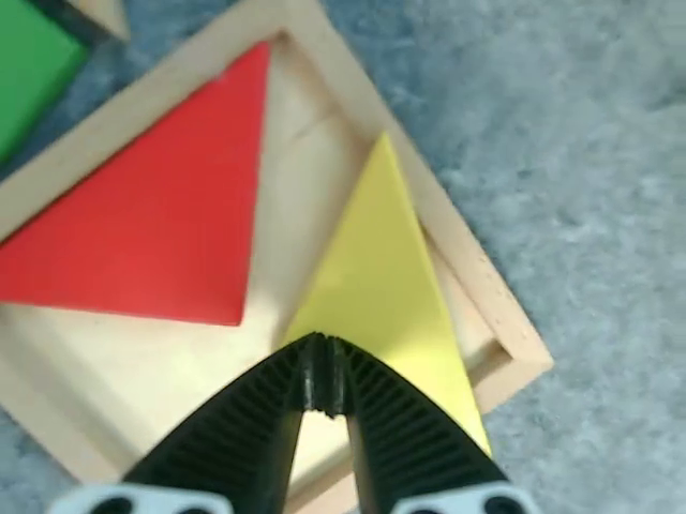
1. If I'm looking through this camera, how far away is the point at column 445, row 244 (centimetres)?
12.1 cm
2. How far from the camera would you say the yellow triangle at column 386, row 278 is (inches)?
4.7 in
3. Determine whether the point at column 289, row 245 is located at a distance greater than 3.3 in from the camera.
yes
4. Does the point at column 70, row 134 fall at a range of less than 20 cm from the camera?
yes
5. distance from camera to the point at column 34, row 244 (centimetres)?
11.2 cm
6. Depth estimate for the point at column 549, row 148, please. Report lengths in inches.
5.0 in
